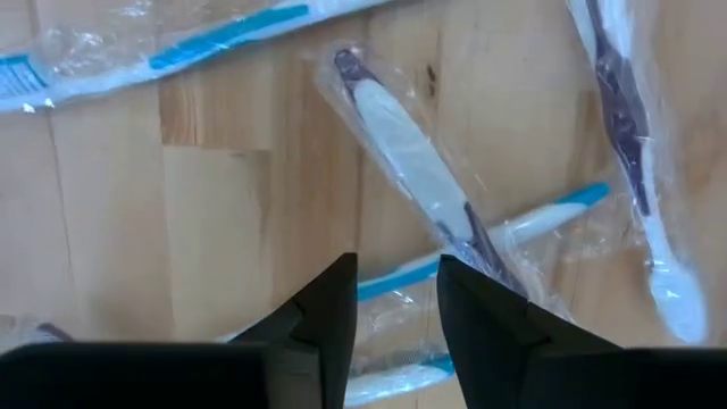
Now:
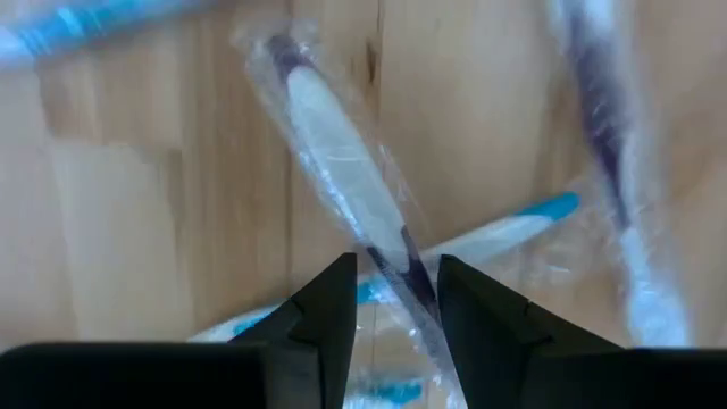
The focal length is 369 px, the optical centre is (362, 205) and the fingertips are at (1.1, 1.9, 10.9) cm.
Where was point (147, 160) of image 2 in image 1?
[241, 162]
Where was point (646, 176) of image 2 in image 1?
[663, 171]
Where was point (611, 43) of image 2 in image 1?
[631, 60]
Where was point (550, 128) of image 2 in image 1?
[582, 130]
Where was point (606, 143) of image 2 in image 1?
[629, 142]
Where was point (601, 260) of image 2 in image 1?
[628, 241]
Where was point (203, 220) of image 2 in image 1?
[286, 213]
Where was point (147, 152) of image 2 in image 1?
[242, 155]
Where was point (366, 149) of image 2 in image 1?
[430, 146]
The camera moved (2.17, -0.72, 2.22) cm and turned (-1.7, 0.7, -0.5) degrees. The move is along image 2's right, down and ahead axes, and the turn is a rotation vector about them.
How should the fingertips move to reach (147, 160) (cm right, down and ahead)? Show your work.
In image 1: (241, 162)
Lens distortion: small
Without the rotation = (241, 162) rotated by (1.7, -0.7, 0.5) degrees = (236, 150)
Parallax in x = 236 - 147 = 89 px
Pixels from centre = 236 - 362 = -126 px
Depth = (focal length × move right - pixels from centre × move ahead) / parallax = (369 × 2.17 - (-126) × 2.22) / 89 = (800.73 - (-279.72)) / 89 = 1080.45 / 89 = 12.1 cm
Right of the camera = (x - centre x) × depth / focal length = (147 - 362) × 12.1 / 369 = -7.1 cm
Down from the camera = (y - centre y) × depth / focal length = (160 - 205) × 12.1 / 369 = -1.5 cm
From the fingertips = (right, down, depth) - fingertips = (-7.1, -1.5, 12.1) - (1.1, 1.9, 10.9) = (-8.2, -3.4, 1.2) cm
Between the fingers? no
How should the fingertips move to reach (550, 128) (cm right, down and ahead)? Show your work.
In image 1: (582, 130)
Lens distortion: small
Without the rotation = (582, 130) rotated by (1.7, -0.7, 0.5) degrees = (578, 121)
Parallax in x = 578 - 550 = 28 px
Pixels from centre = 578 - 362 = 216 px
Depth = (focal length × move right - pixels from centre × move ahead) / parallax = (369 × 2.17 - 216 × 2.22) / 28 = (800.73 - 479.52) / 28 = 321.21 / 28 = 11.5 cm
Right of the camera = (x - centre x) × depth / focal length = (550 - 362) × 11.5 / 369 = 5.9 cm
Down from the camera = (y - centre y) × depth / focal length = (128 - 205) × 11.5 / 369 = -2.4 cm
From the fingertips = (right, down, depth) - fingertips = (5.9, -2.4, 11.5) - (1.1, 1.9, 10.9) = (4.8, -4.3, 0.6) cm
Between the fingers? no
